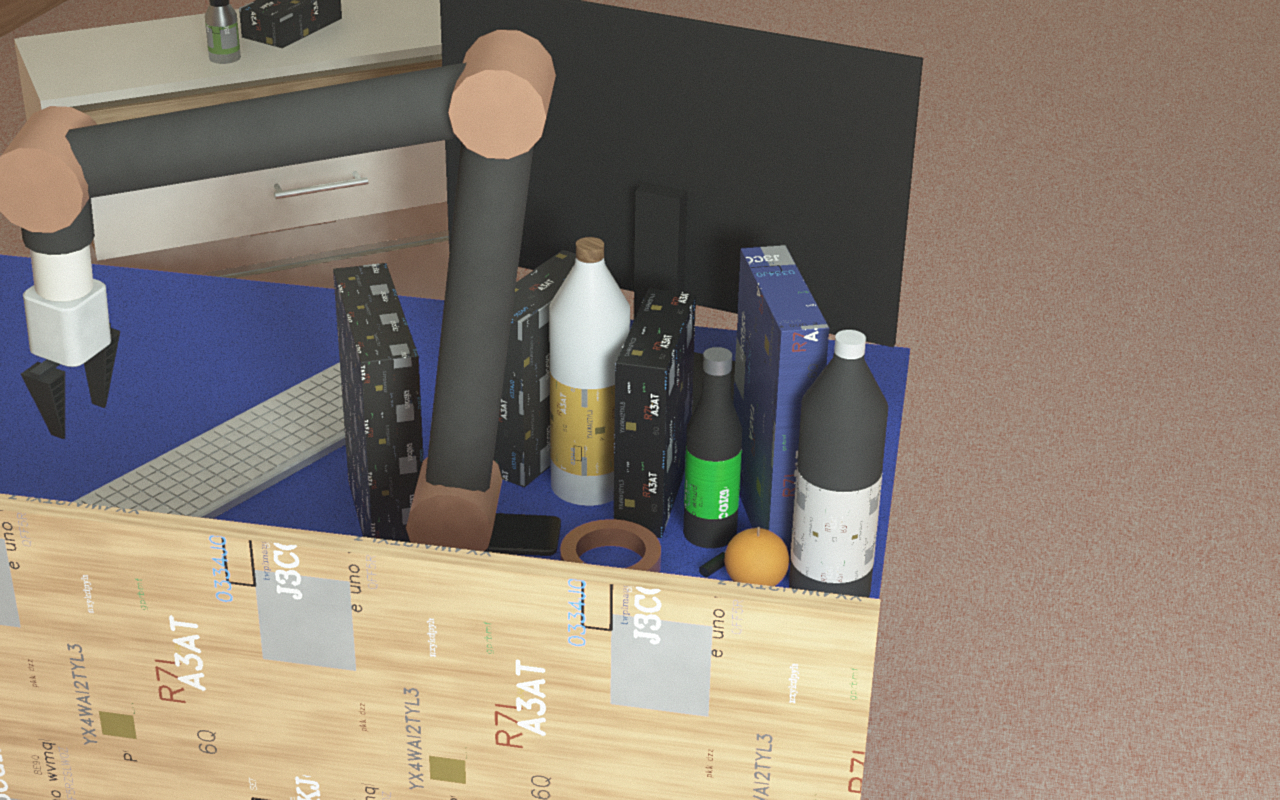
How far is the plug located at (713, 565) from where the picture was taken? About 2.19 m.
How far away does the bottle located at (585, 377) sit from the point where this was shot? About 2.21 m.
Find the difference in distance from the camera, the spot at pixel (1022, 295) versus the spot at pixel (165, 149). About 2.44 m.
